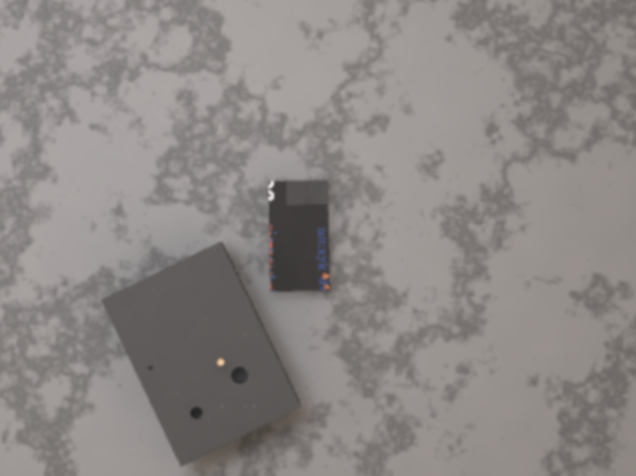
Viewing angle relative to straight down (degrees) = 4
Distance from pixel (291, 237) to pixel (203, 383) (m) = 0.15
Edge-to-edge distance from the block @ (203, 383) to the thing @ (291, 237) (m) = 0.02
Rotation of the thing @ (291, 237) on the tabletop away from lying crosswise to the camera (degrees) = 89
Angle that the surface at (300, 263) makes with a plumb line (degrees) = 90
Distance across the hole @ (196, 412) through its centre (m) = 0.01
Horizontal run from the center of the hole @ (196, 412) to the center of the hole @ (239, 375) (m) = 0.05
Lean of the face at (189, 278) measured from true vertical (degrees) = 90
